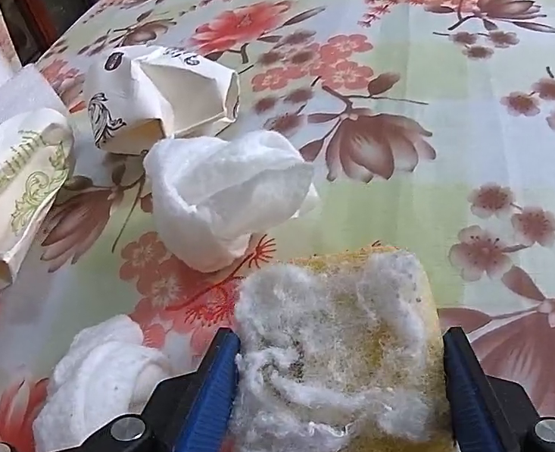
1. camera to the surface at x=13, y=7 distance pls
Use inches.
Depth: 66.4 inches.
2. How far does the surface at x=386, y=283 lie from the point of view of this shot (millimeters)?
116 millimeters.
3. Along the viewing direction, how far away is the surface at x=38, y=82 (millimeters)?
249 millimeters, roughly.
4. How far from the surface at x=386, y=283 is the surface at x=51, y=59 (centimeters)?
43.4 centimeters
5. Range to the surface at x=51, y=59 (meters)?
Around 0.413 meters.
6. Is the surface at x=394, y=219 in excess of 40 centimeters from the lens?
no
